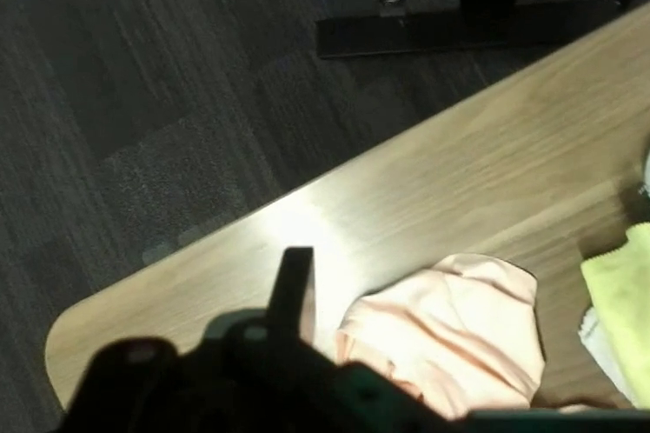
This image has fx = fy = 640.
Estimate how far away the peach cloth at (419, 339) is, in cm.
49.7
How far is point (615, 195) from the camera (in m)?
0.49
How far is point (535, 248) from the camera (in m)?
0.50
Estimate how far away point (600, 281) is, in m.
0.46
